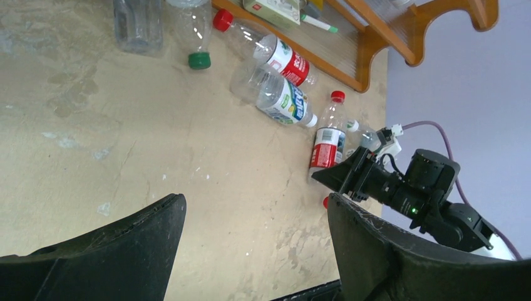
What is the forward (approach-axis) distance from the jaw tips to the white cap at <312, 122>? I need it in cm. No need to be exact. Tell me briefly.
34 cm from the fingertips.
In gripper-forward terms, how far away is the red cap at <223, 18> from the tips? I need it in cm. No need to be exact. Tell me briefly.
35 cm ahead.
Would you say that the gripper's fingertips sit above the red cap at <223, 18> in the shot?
No.
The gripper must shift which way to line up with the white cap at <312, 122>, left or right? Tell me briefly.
Hmm, right.
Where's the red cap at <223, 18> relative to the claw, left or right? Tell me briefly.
Left!
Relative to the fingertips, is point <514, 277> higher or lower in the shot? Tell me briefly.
Point <514, 277> is lower in the shot.
